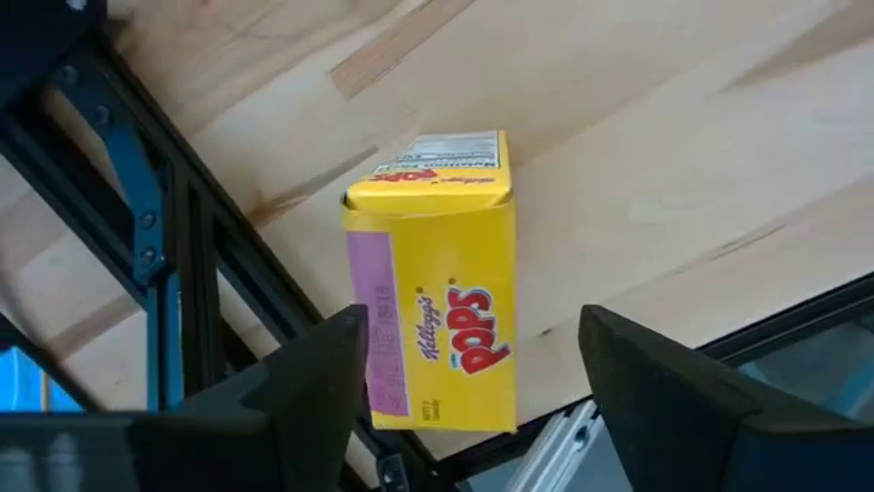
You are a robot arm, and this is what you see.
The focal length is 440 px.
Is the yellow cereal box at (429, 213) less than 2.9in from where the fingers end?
yes

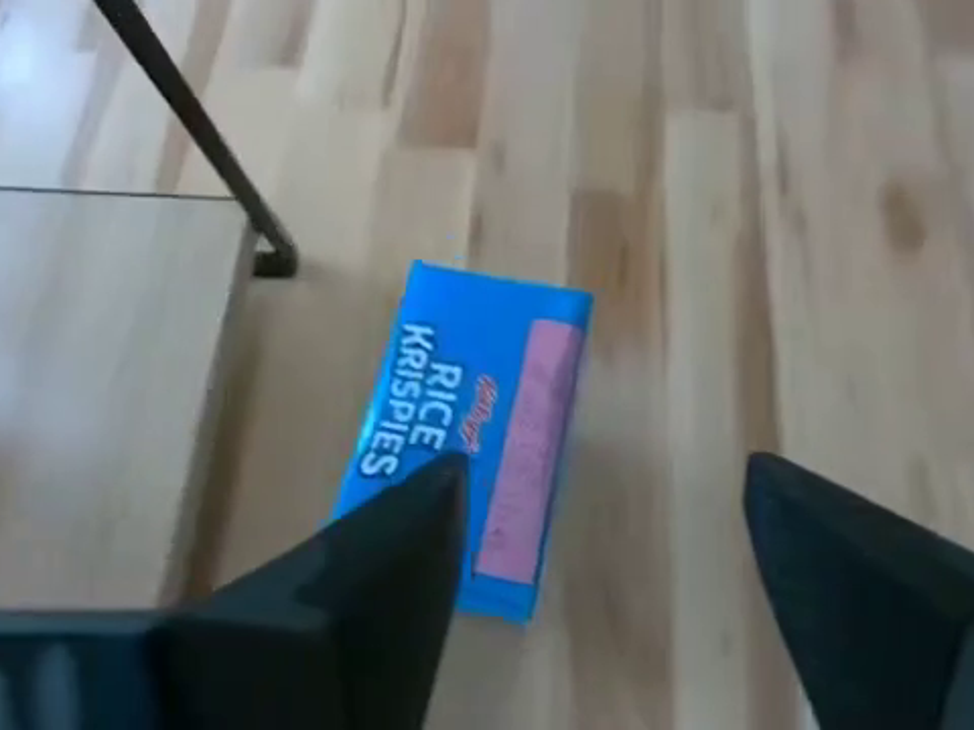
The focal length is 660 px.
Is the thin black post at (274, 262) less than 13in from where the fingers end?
yes

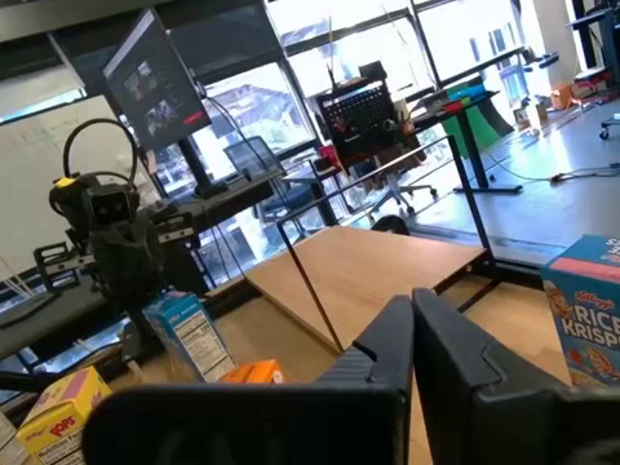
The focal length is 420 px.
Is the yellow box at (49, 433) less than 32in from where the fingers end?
yes

